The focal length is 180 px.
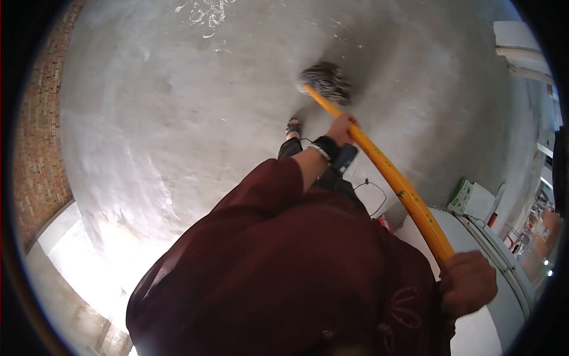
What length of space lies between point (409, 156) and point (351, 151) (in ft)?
3.815

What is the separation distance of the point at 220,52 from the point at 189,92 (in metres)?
0.364

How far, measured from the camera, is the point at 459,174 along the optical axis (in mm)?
1268

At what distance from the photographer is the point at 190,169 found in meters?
1.323

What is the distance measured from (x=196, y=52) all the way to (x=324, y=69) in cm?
93.0

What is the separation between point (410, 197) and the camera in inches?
8.73

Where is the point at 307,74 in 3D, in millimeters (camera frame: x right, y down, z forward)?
(100, -588, 972)

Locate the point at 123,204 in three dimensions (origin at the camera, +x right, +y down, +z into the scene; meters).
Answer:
(-2.091, 0.394, 1.532)

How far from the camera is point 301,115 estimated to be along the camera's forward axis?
121.8cm

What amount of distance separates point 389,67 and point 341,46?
38.1cm

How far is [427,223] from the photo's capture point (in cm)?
18.3

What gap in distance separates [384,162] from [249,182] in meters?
0.247

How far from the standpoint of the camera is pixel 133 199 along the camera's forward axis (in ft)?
4.848

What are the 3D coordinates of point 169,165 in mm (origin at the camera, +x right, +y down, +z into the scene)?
(-1026, -62, 1302)

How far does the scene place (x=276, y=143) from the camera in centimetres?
123.3

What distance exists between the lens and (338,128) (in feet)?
1.354

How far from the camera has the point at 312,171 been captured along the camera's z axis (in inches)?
14.28

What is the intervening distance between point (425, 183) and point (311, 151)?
5.033ft
